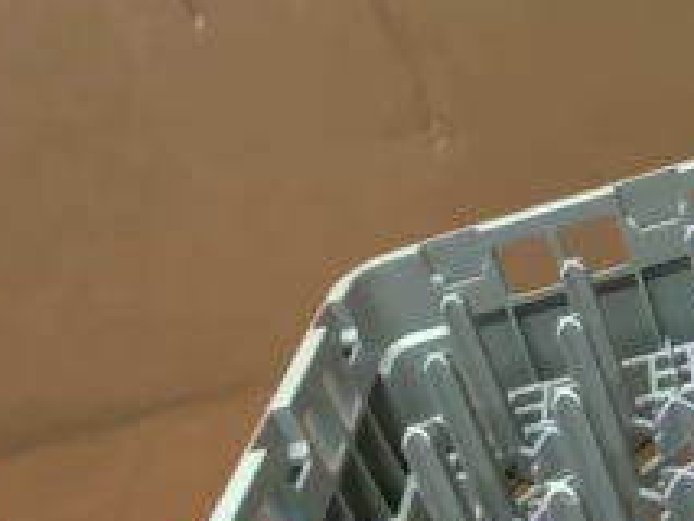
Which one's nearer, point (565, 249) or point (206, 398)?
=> point (565, 249)
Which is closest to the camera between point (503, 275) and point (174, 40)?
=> point (503, 275)
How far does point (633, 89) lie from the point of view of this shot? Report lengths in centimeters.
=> 56.2 centimeters
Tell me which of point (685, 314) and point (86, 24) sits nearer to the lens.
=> point (685, 314)
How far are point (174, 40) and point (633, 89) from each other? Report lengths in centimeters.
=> 25.8 centimeters
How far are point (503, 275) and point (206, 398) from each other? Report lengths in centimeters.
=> 29.0 centimeters
